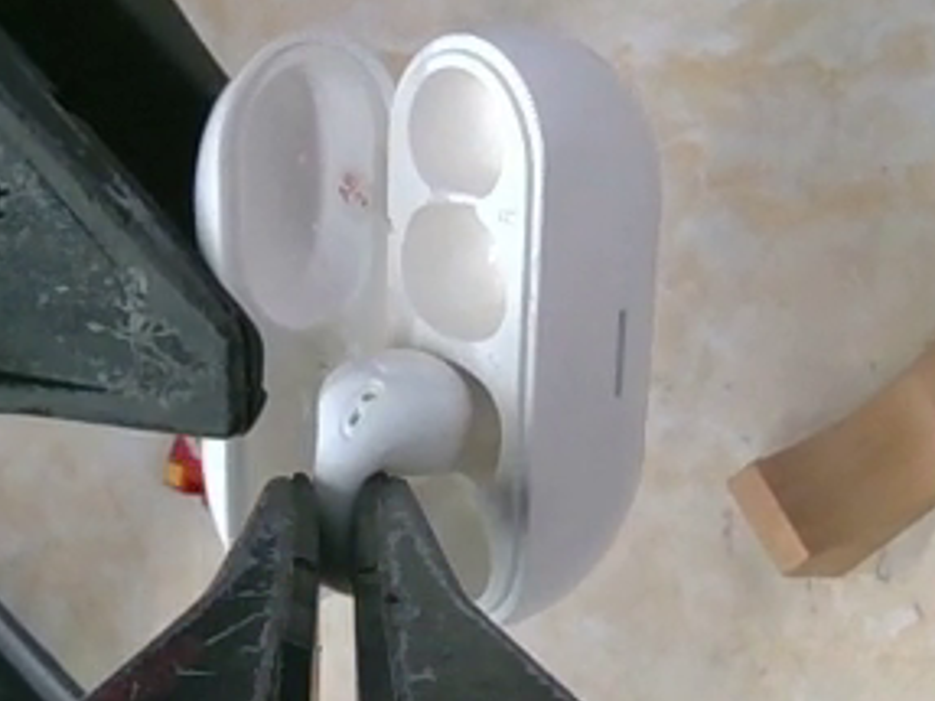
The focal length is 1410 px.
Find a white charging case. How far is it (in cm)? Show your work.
Pixel: (428, 207)
Edge pixels: (258, 326), (649, 326)
Span in the image = 649 - 258 = 391 px
True span ≈ 4.2 cm
Distance = focal length * true span / span in the image = 1410 * 4.2 / 391 = 15.1 cm
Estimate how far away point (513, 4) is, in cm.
40.7
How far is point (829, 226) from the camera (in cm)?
32.8
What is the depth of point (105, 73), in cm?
17.8
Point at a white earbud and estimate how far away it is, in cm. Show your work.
Pixel: (399, 402)
Edge pixels: (315, 465), (468, 379)
Span in the image = sqrt((468 - 315)^2 + (465 - 379)^2) = 176 px
True span ≈ 1.8 cm
Distance = focal length * true span / span in the image = 1410 * 1.8 / 176 = 14.4 cm
